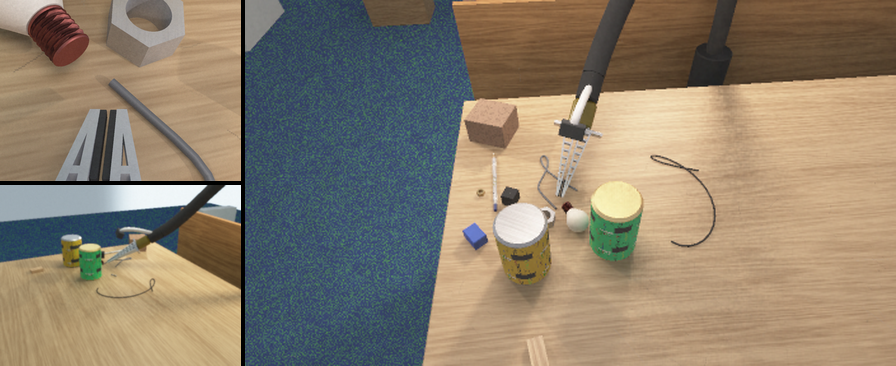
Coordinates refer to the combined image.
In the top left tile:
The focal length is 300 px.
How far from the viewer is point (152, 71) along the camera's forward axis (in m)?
0.14

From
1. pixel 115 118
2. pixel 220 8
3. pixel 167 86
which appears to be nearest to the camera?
pixel 115 118

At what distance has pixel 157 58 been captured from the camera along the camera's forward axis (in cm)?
13.5

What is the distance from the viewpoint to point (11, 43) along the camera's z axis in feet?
0.42

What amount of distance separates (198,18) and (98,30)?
0.06 metres

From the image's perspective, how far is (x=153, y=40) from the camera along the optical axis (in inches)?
4.79

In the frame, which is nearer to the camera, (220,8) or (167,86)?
(167,86)

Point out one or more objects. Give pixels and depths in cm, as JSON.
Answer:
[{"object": "nut", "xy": [142, 40], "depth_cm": 12.1}, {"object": "bulb", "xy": [38, 25], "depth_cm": 10.8}]

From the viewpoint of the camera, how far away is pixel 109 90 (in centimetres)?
12.7

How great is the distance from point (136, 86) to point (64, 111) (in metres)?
0.03

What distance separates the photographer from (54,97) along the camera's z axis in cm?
12.2

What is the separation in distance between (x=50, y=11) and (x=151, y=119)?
0.187 ft

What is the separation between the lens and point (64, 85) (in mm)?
125

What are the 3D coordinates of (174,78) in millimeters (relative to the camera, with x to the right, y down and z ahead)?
(25, -5, 136)

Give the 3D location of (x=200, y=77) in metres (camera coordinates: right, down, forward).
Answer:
(0.038, -0.006, 0.139)

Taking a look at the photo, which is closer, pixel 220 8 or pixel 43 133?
pixel 43 133

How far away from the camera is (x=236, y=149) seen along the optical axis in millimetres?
126

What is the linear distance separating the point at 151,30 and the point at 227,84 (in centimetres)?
4.6
